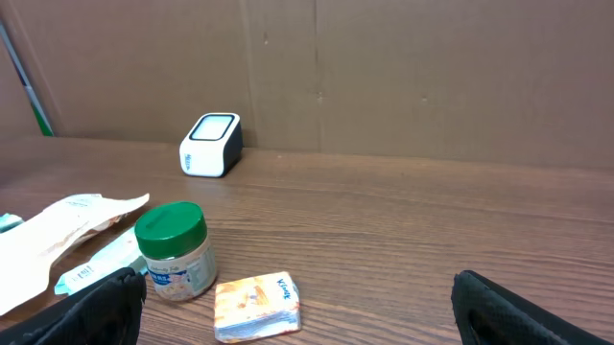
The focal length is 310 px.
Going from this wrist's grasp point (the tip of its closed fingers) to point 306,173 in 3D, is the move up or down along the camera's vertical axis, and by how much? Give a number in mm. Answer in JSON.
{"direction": "up", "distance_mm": 30}

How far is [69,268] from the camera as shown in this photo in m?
0.377

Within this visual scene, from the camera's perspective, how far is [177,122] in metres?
0.734

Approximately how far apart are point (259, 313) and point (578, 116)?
0.570m

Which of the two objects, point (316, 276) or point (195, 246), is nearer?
point (195, 246)

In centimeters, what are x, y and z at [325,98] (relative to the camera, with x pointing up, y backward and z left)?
(14.1, -60.2, -4.1)

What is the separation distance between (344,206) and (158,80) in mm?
522

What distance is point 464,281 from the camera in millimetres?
90

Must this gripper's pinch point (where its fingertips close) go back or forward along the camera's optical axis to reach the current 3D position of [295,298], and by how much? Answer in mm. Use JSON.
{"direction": "forward", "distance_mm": 192}

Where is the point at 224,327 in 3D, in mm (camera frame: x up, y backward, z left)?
(-134, -265, 68)

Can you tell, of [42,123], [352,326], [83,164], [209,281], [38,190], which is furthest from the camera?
[42,123]

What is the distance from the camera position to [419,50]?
0.518 m

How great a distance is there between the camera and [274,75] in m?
0.612

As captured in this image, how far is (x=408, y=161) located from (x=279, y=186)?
0.249m

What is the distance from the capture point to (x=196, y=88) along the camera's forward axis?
2.227 ft

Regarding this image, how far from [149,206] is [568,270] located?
0.560m

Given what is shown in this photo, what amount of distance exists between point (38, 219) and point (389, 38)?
58.6cm

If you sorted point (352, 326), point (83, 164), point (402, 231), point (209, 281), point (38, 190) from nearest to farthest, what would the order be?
point (352, 326), point (209, 281), point (402, 231), point (38, 190), point (83, 164)

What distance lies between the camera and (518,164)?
1.809 ft

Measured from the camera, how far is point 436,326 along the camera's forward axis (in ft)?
0.920

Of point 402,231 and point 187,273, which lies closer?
point 187,273

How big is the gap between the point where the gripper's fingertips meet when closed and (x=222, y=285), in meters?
0.240

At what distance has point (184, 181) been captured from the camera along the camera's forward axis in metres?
0.569

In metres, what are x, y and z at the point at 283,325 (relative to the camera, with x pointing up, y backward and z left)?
(-0.139, -0.280, 0.019)

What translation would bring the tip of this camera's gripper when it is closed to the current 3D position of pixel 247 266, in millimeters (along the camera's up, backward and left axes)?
(-77, -268, 65)

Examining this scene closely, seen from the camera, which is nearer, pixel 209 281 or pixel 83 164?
pixel 209 281

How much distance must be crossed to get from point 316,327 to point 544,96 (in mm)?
504
